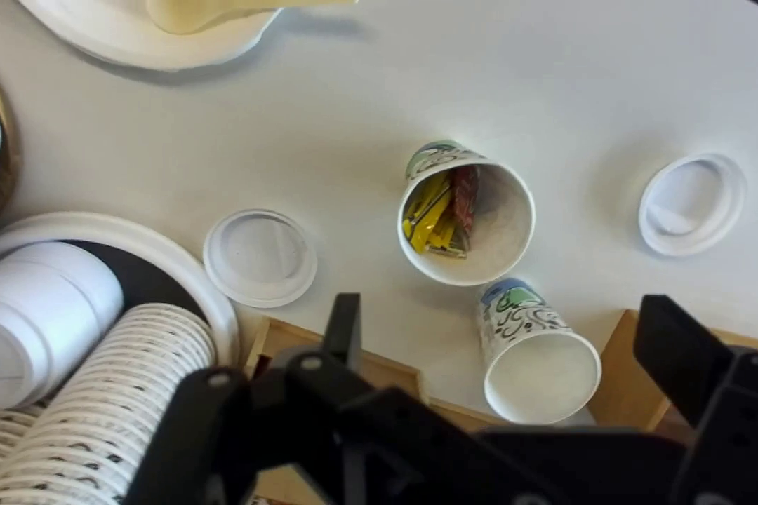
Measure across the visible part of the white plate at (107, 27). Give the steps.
True size ≈ 13.8 cm
Opposite edges: (47, 27), (255, 43)
Size in the image = √((255 − 47)² + (43 − 27)²) = 209 px
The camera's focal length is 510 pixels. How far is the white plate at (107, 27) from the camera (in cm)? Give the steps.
Depth = focal length × true size ÷ size in the image = 510 × 13.8 ÷ 209 = 33.7 cm
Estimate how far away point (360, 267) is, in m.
0.460
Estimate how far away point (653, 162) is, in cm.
43.7
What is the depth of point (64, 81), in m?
0.375
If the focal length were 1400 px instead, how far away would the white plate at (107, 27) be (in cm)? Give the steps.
Depth = focal length × true size ÷ size in the image = 1400 × 13.8 ÷ 209 = 92.4 cm
